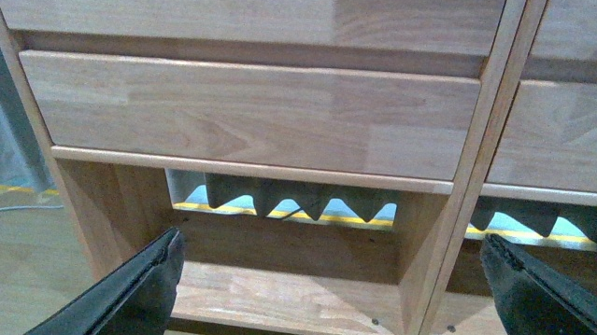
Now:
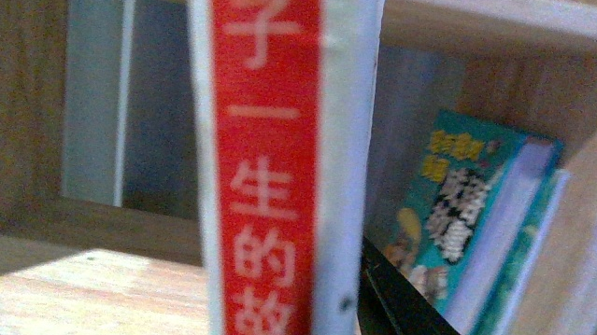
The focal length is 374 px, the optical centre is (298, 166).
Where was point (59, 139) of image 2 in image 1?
out of view
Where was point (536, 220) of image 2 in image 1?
out of view
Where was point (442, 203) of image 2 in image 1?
out of view
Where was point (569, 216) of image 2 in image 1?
out of view
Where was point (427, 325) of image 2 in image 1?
on the gripper
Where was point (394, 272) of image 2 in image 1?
on the gripper
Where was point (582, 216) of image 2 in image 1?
out of view
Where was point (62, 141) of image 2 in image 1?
out of view
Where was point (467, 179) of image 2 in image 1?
out of view
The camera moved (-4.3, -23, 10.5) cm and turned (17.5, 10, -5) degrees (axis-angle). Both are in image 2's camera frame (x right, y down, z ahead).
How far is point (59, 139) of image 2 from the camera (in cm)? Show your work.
In image 1: out of view, so can't triangulate
Depth by eye ≈ 54.4 cm
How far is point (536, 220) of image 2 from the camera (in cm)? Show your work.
In image 1: out of view, so can't triangulate
Depth by eye ≈ 31.7 cm
